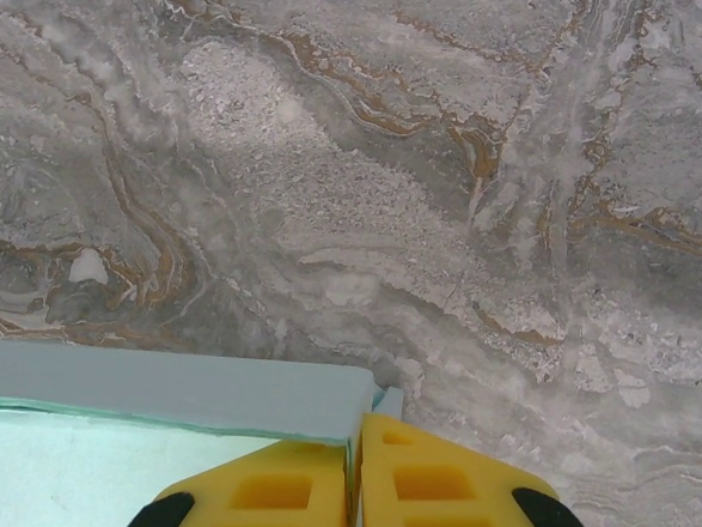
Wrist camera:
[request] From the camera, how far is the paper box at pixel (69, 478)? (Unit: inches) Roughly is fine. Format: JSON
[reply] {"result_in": 4}
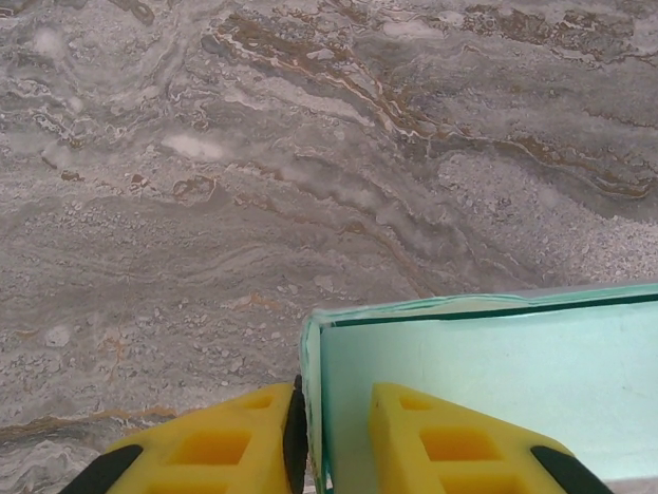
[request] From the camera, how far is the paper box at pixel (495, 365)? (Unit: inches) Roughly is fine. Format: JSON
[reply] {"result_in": 4}
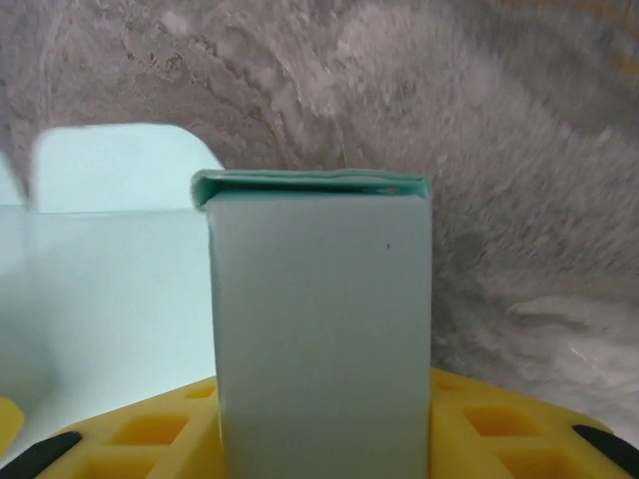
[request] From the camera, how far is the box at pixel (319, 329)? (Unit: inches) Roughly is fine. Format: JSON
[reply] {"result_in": 3}
